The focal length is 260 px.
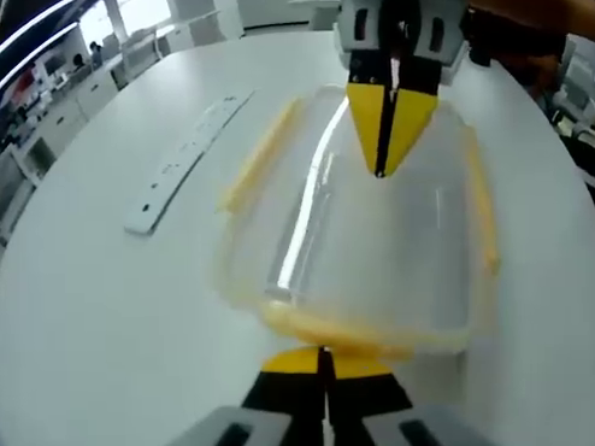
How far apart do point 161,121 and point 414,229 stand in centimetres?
43.9

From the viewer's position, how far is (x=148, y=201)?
10.43 inches

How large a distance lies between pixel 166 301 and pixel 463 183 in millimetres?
308

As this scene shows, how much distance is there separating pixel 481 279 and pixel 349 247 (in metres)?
0.116

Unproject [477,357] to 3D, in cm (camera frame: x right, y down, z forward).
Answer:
(12.9, 9.9, 13.1)

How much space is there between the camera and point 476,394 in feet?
0.377

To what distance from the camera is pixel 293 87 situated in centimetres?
37.6

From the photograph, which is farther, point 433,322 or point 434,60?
point 433,322

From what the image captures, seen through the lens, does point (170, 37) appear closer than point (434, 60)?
No

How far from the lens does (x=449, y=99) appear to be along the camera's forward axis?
32.1 cm

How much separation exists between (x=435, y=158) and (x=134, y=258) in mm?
342

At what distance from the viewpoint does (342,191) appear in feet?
0.768

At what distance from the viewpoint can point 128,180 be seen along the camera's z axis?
303 mm

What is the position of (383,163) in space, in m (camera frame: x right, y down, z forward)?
(0.045, -0.031, 0.125)

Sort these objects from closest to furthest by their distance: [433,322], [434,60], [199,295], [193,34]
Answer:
1. [434,60]
2. [433,322]
3. [199,295]
4. [193,34]

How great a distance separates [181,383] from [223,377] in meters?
0.039

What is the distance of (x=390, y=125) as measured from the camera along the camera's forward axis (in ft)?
0.389

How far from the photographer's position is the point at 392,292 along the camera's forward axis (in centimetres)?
17.4

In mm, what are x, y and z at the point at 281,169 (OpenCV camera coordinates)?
(-18, -56, 263)

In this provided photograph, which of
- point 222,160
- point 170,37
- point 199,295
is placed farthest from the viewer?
point 170,37

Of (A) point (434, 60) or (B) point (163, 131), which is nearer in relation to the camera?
(A) point (434, 60)

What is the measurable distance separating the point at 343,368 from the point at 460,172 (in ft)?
0.795

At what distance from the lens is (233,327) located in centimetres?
17.6
